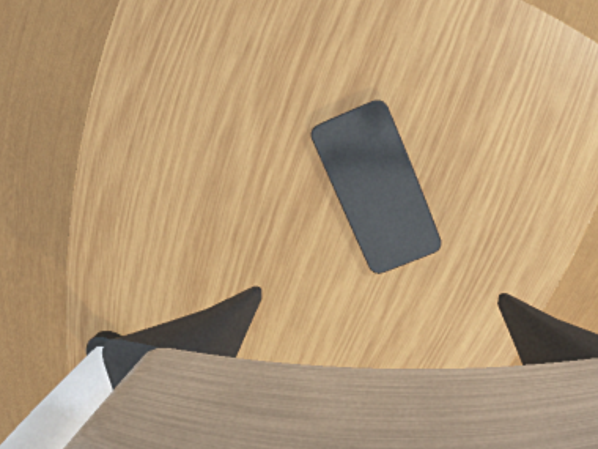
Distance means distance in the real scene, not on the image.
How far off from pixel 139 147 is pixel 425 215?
0.299 metres

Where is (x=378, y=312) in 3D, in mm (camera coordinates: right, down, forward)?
(81, 92, 396)

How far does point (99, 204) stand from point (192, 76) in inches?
7.26

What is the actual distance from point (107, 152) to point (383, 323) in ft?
1.153

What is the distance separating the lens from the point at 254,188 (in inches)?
15.01

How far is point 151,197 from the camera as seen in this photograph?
1.330 ft

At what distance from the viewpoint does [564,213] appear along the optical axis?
0.331 m

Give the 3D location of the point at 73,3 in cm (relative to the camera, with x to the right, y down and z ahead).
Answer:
(-77.5, -70.2, 102.4)

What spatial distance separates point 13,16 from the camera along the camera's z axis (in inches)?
42.30

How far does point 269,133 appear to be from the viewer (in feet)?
1.192

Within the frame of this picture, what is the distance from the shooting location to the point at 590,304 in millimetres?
995

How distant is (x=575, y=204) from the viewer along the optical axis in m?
0.326

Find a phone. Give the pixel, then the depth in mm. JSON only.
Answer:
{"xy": [376, 186], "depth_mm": 351}

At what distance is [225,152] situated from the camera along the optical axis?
376 millimetres

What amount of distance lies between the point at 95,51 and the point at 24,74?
361 mm
